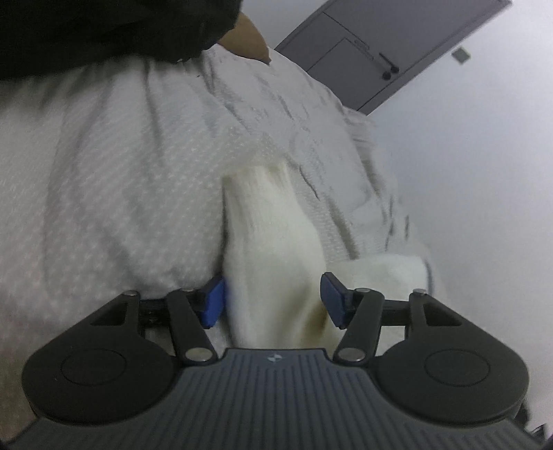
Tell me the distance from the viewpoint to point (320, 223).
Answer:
About 27.9 cm
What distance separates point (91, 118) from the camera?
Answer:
About 12.1 cm
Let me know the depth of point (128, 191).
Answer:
About 11.8 cm
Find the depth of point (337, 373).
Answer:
About 5.3 cm
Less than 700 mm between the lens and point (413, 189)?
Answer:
No
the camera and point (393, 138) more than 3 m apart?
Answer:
No
